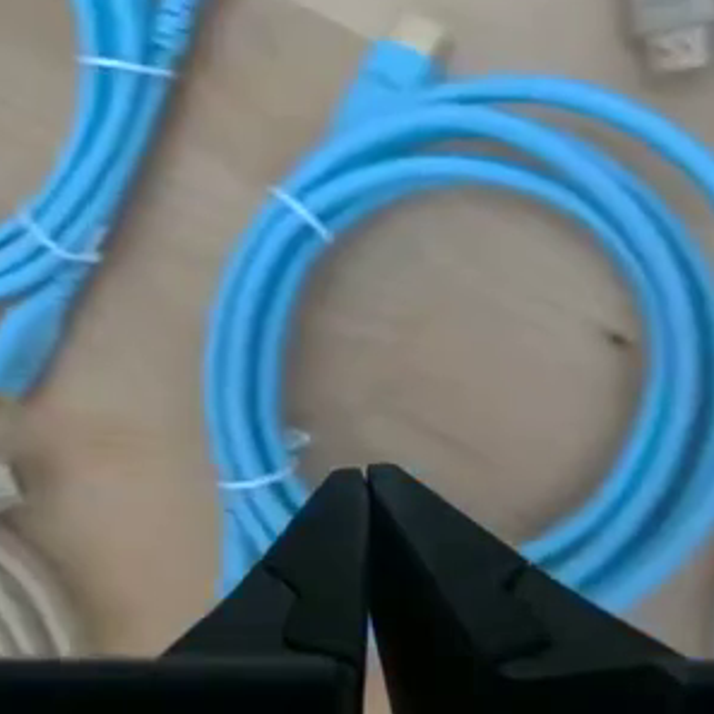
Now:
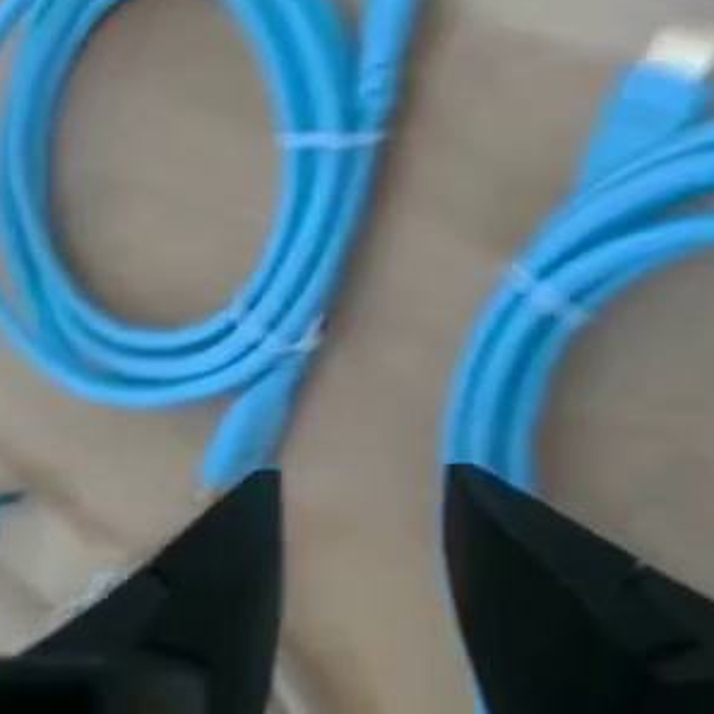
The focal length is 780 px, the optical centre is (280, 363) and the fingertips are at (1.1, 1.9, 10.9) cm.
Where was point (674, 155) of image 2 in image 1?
[410, 106]
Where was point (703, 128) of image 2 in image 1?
[431, 89]
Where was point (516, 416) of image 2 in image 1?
[271, 317]
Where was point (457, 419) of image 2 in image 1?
[220, 318]
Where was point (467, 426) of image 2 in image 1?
[228, 325]
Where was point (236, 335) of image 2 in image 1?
[18, 244]
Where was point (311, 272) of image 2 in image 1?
[99, 187]
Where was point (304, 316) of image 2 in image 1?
[86, 229]
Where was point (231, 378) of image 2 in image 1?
[12, 284]
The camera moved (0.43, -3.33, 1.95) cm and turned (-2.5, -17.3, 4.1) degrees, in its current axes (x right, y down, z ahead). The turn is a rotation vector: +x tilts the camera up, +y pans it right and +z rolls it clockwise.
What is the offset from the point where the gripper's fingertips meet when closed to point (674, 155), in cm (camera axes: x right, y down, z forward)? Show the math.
Match in image 1: (410, 106)
Lens distortion: small
Corrected for the turn = (410, 106) rotated by (2.5, 17.3, -4.1) degrees = (654, 20)
Parallax in y = 20 − 155 = -135 px
Pixels from centre = 20 − 363 = -343 px
Depth = (focal length × move down − pixels from centre × move ahead) ÷ parallax = (780 × (-3.33) − (-343) × 1.95) ÷ (-135) = (-2597.4 − (-668.85)) ÷ (-135) = -1928.55 ÷ (-135) = 14.3 cm
Right of the camera = (x − centre x) × depth ÷ focal length = (674 − 280) × 14.3 ÷ 780 = 7.2 cm
Down from the camera = (y − centre y) × depth ÷ focal length = (155 − 363) × 14.3 ÷ 780 = -3.8 cm
Offset = (right, down, depth) − fingertips = (7.2, -3.8, 14.3) − (1.1, 1.9, 10.9) = (6.1, -5.7, 3.4) cm
Is that point where the fingertips would close? no
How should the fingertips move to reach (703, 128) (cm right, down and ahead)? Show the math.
Match in image 1: (431, 89)
Lens distortion: small
Corrected for the turn = (431, 89) rotated by (2.5, 17.3, -4.1) degrees = (679, -4)
Parallax in y = -4 − 128 = -132 px
Pixels from centre = -4 − 363 = -367 px
Depth = (focal length × move down − pixels from centre × move ahead) ÷ parallax = (780 × (-3.33) − (-367) × 1.95) ÷ (-132) = (-2597.4 − (-715.65)) ÷ (-132) = -1881.75 ÷ (-132) = 14.3 cm
Right of the camera = (x − centre x) × depth ÷ focal length = (703 − 280) × 14.3 ÷ 780 = 7.8 cm
Down from the camera = (y − centre y) × depth ÷ focal length = (128 − 363) × 14.3 ÷ 780 = -4.3 cm
Offset = (right, down, depth) − fingertips = (7.8, -4.3, 14.3) − (1.1, 1.9, 10.9) = (6.7, -6.2, 3.4) cm
Is that point where the fingertips would close? no
